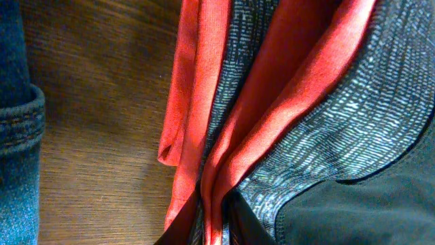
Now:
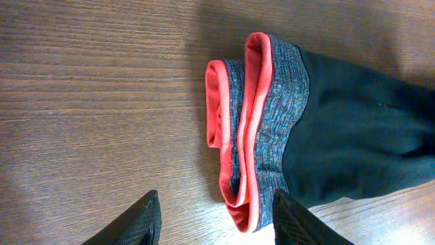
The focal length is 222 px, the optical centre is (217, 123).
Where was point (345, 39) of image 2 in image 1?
out of view
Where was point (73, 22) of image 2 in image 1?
out of view
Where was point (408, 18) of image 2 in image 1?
out of view
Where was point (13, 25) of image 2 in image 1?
out of view
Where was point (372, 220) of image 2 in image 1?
out of view
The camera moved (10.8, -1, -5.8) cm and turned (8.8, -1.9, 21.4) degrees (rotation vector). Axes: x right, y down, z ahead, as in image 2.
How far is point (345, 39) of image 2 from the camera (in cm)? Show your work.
Match in image 1: out of view, so can't triangulate
Depth by eye ≈ 25.7 cm
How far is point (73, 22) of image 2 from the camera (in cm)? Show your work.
Match in image 1: out of view, so can't triangulate
Depth by eye ≈ 14.9 cm
